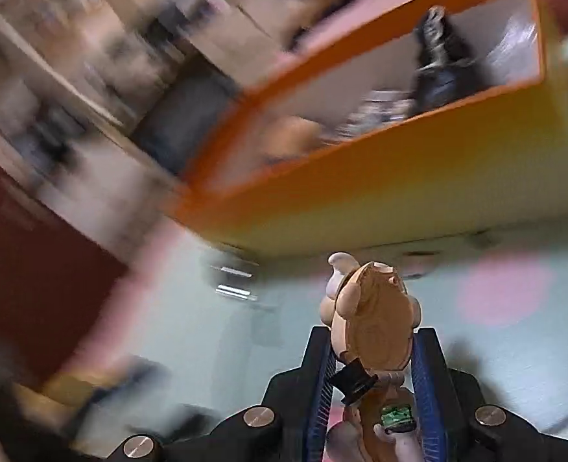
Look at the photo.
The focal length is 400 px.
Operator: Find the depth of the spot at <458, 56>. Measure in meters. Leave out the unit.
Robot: 0.18
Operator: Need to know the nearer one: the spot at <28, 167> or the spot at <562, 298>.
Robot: spot at <562, 298>
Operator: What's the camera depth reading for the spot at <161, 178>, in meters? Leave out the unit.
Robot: 2.06
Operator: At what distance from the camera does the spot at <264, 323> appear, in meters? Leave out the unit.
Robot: 0.24
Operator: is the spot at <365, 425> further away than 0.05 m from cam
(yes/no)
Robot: Yes
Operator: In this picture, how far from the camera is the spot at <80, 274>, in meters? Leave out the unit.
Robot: 1.53
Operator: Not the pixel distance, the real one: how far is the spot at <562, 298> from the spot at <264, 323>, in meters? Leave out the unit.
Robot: 0.17
